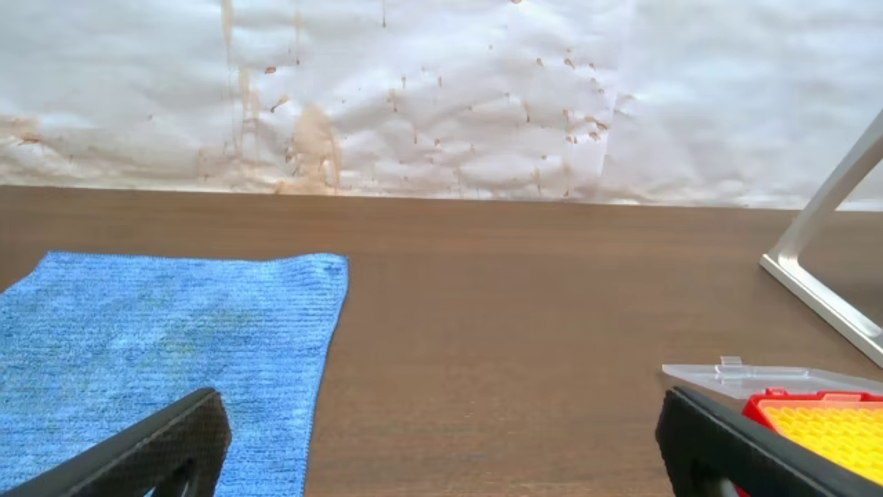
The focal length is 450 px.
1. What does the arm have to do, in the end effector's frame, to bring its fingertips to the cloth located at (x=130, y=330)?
26.1 centimetres left / 14.7 centimetres down / 20.8 centimetres forward
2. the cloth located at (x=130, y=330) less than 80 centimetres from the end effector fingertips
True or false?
true
